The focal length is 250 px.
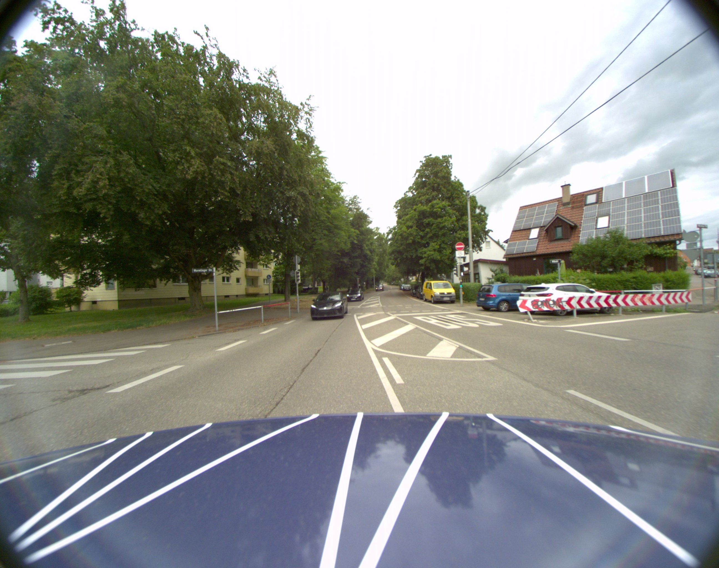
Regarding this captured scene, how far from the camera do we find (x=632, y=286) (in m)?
15.7

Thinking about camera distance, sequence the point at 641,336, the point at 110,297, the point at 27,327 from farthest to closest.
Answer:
the point at 110,297 > the point at 27,327 > the point at 641,336

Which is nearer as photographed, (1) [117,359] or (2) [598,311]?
(1) [117,359]

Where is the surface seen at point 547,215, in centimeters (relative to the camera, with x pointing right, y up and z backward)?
(1740, 660, -2350)

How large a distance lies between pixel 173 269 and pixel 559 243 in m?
30.7

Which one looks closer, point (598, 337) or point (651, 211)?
point (598, 337)

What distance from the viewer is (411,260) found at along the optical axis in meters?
38.0

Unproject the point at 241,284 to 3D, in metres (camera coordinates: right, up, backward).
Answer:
(-17.97, 0.32, -37.98)

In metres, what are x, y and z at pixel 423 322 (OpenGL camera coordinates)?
(2.96, -1.69, -12.03)

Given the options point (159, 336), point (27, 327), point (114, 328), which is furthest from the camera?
point (27, 327)

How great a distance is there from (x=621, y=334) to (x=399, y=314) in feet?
32.2

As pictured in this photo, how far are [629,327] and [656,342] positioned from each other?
2577 mm

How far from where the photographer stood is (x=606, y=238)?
1683 centimetres

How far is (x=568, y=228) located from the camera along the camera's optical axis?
20.6 m

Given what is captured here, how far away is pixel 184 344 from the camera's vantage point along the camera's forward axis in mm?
9788

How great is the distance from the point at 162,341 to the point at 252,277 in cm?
3121

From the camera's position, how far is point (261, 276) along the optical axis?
139ft

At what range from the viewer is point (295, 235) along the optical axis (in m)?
23.7

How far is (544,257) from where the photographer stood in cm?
2134

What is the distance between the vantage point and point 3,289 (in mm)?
52779

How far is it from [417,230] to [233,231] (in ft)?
74.4

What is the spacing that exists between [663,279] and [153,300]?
134ft

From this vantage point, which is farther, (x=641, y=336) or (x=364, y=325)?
(x=364, y=325)
